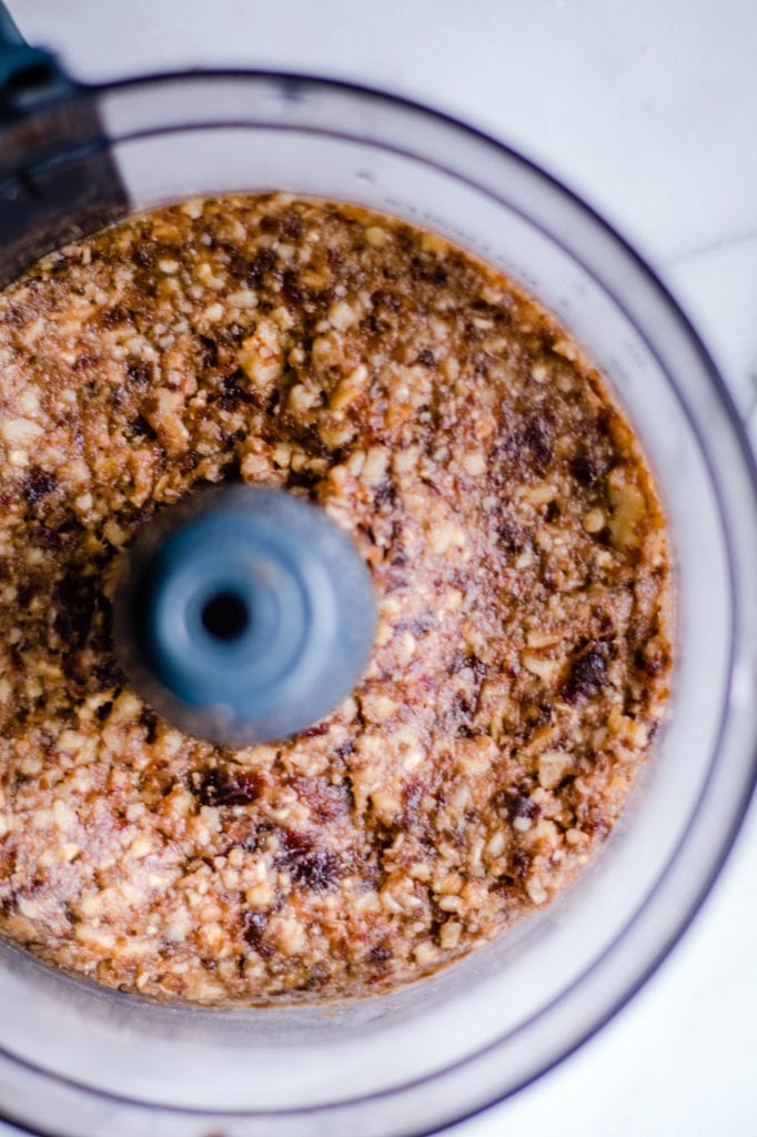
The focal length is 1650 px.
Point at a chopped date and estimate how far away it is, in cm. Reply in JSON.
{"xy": [228, 786], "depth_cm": 31.3}
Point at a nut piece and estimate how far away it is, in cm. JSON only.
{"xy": [263, 355], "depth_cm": 30.6}
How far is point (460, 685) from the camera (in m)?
0.31
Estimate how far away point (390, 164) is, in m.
0.30
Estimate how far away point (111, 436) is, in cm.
30.9
